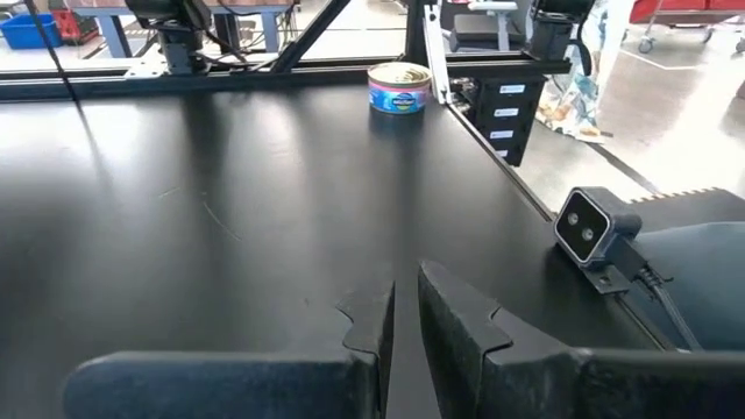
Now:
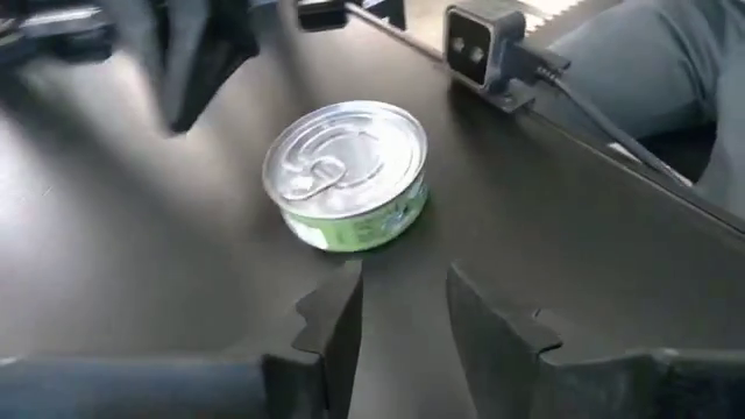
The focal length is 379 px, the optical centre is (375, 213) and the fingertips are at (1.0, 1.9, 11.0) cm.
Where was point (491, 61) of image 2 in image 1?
[599, 245]
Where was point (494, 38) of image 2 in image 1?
[608, 230]
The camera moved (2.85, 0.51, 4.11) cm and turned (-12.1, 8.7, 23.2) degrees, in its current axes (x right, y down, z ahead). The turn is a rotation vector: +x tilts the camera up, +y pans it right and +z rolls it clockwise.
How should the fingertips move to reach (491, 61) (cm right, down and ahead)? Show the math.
Match in image 1: (599, 245)
Lens distortion: small
Corrected for the turn = (599, 245) rotated by (12.1, -8.7, -23.2) degrees = (513, 91)
Parallax in y = 91 − 61 = 30 px
Pixels from centre = 91 − 213 = -122 px
Depth = (focal length × move down − pixels from centre × move ahead) ÷ parallax = (379 × 0.51 − (-122) × 4.11) ÷ 30 = (193.29 − (-501.42)) ÷ 30 = 694.71 ÷ 30 = 23.2 cm
Right of the camera ≈ 7.2 cm
Down from the camera ≈ -9.4 cm
From the fingertips = (right, down, depth) − fingertips = (7.2, -9.4, 23.2) − (1.0, 1.9, 11.0) = (6.2, -11.3, 12.2) cm
Between the fingers? no
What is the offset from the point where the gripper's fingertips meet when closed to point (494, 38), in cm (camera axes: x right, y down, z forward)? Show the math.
Match in image 1: (608, 230)
Lens distortion: small
Corrected for the turn = (608, 230) rotated by (12.1, -8.7, -23.2) degrees = (516, 74)
Parallax in y = 74 − 38 = 36 px
Pixels from centre = 74 − 213 = -139 px
Depth = (focal length × move down − pixels from centre × move ahead) ÷ parallax = (379 × 0.51 − (-139) × 4.11) ÷ 36 = (193.29 − (-571.29)) ÷ 36 = 764.58 ÷ 36 = 21.2 cm
Right of the camera = (x − centre x) × depth ÷ focal length = (494 − 375) × 21.2 ÷ 379 = 6.7 cm
Down from the camera = (y − centre y) × depth ÷ focal length = (38 − 213) × 21.2 ÷ 379 = -9.8 cm
From the fingertips = (right, down, depth) − fingertips = (6.7, -9.8, 21.2) − (1.0, 1.9, 11.0) = (5.7, -11.7, 10.2) cm
Between the fingers? no
